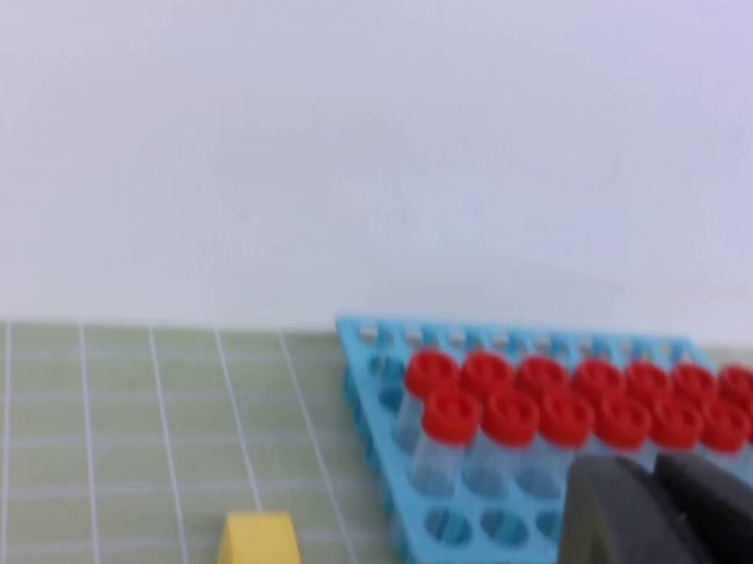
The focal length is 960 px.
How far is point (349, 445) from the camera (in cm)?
70.5
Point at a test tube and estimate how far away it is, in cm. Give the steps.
Position in the image: (452, 411)
Opposite edges: (419, 436), (465, 448)
Size in the image = √((465 − 419)² + (448 − 436)²) = 48 px
Actual size ≈ 2.9 cm
Depth = focal length × actual size ÷ size in the image = 960 × 2.9 ÷ 48 = 58.0 cm
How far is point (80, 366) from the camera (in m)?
0.72
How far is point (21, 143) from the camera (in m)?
0.66
